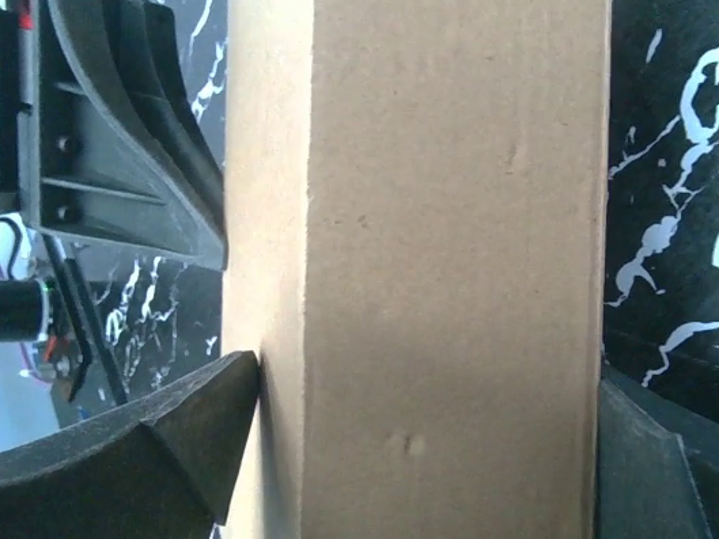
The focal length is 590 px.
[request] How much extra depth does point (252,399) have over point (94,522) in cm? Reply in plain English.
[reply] Point (252,399) sits 6.7 centimetres further back.
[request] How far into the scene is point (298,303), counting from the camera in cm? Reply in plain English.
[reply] Estimated at 10.5 centimetres.
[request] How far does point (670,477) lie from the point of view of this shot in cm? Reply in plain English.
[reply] 8.0 centimetres.
